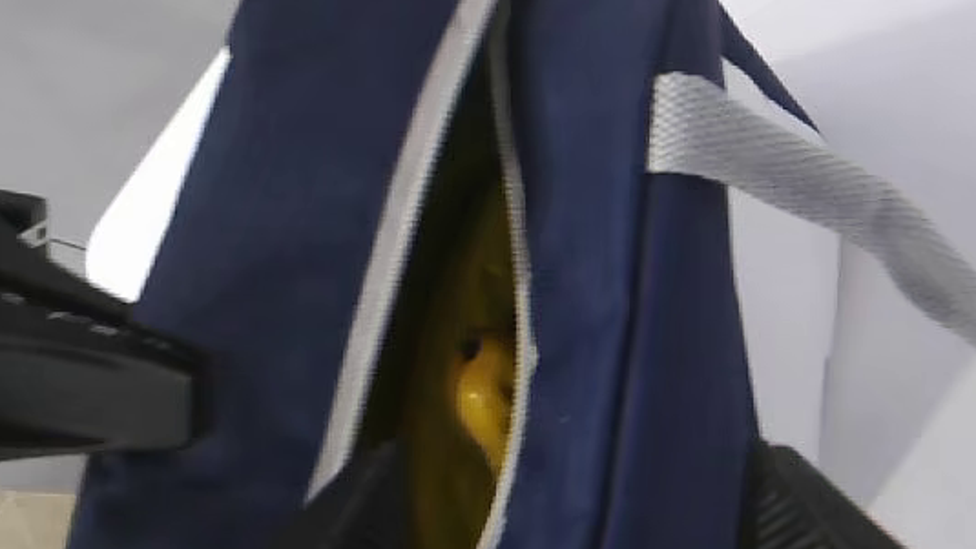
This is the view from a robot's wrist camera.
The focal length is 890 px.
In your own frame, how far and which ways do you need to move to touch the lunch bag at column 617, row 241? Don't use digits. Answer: Eleven millimetres to the right, seventeen millimetres up, fifty-seven millimetres forward.
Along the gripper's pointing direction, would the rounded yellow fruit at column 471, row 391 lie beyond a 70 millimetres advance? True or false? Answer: True.
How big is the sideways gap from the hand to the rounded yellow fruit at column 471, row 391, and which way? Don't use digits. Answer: Twenty-four millimetres to the left.
